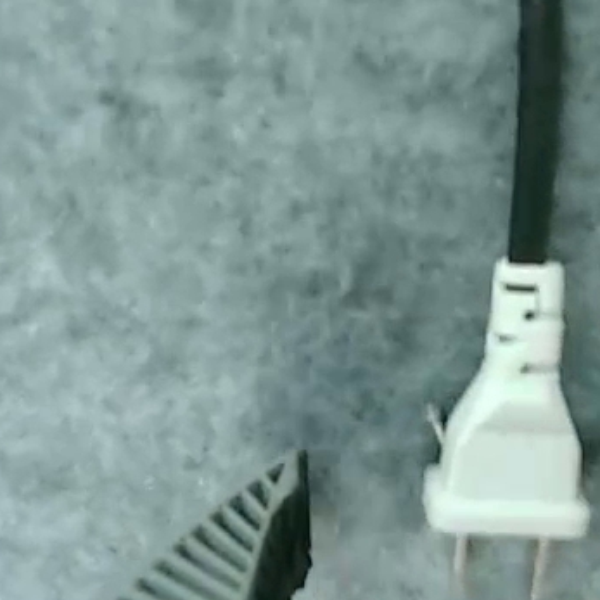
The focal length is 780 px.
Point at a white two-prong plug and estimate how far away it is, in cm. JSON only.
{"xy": [505, 476], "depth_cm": 11.2}
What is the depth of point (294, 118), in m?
0.10
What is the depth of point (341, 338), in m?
0.12
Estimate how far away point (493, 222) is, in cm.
11.1
